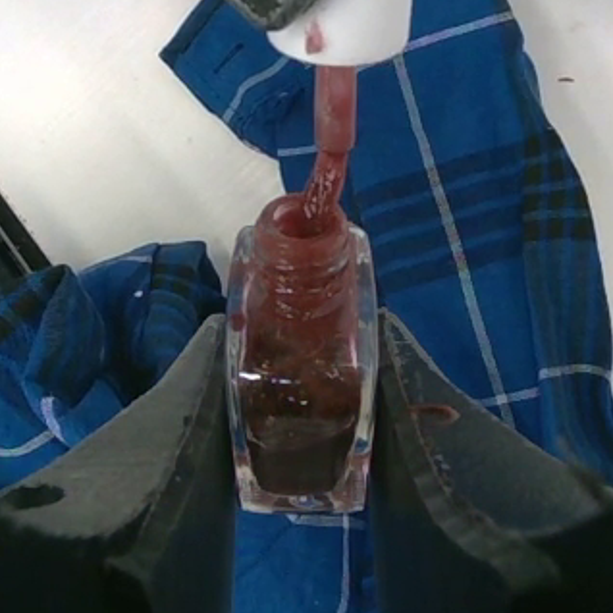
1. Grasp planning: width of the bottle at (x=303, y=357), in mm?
approximately 20 mm
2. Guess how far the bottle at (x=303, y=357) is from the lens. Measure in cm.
approximately 10.8 cm
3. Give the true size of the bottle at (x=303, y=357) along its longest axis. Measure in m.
approximately 0.046 m
